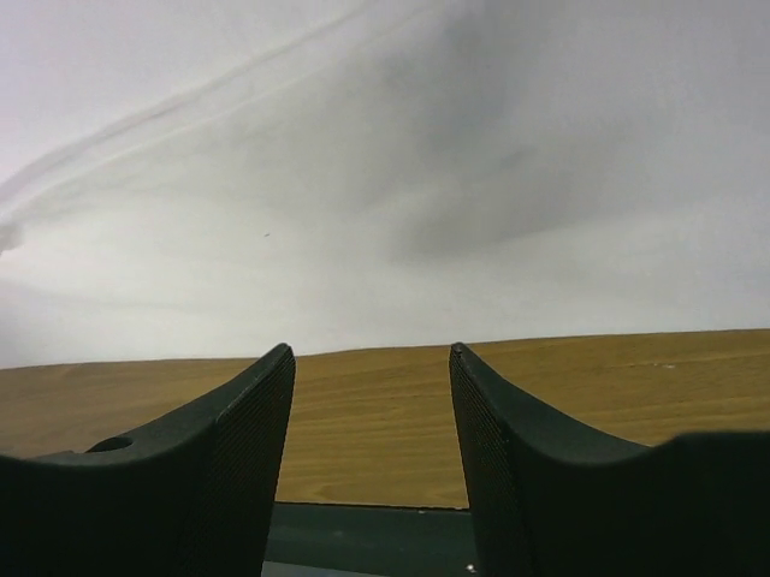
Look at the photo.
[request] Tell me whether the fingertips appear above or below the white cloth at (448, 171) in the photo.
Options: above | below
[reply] below
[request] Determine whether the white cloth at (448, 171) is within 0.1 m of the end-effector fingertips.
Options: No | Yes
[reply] Yes
